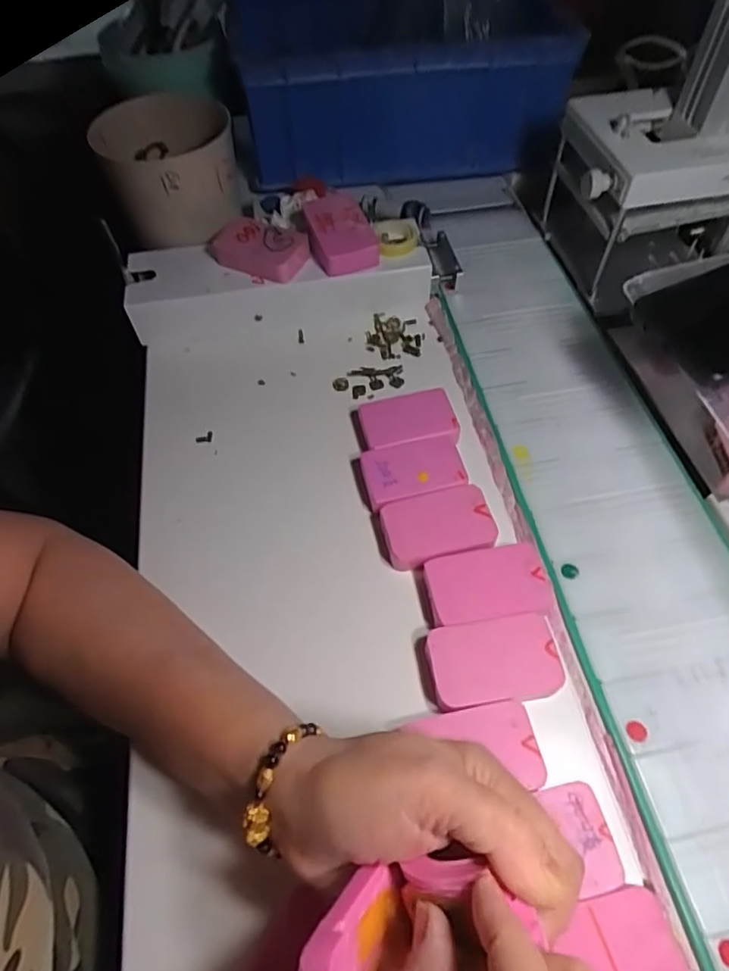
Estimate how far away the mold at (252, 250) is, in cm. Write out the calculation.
Endpoints: (211, 239), (306, 261)
True size: about 8.3 cm
Size in the image = sqrt((306 - 211)^2 + (261 - 239)^2) = 98 px
Focal length: about 570 px
Distance from the camera = focal length * true size / size in the image = 570 * 8.3 / 98 = 48.3 cm
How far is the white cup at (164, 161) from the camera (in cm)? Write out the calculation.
Endpoints: (164, 92), (164, 248)
True size: about 14.1 cm
Size in the image = 248 - 92 = 156 px
Distance from the camera = focal length * true size / size in the image = 570 * 14.1 / 156 = 51.5 cm
